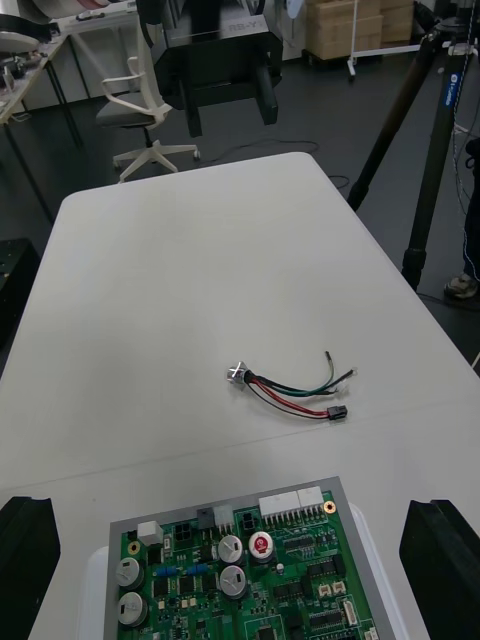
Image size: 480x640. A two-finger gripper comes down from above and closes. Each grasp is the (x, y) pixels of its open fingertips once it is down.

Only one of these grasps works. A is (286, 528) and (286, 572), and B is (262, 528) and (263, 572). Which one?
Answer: B

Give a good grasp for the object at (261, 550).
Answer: [[258, 517], [265, 586]]

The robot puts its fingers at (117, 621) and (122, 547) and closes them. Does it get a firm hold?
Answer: No

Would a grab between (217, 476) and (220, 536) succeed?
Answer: No

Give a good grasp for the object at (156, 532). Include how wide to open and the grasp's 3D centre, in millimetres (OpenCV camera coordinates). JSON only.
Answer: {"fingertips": [[130, 539], [175, 532]], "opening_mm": 36, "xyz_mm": [-63, 166, 301]}

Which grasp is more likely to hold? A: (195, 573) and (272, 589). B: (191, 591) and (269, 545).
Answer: A

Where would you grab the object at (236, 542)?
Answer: [[215, 524], [252, 620]]

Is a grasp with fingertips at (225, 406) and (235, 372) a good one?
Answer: No

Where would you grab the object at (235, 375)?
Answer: [[260, 406], [270, 376]]

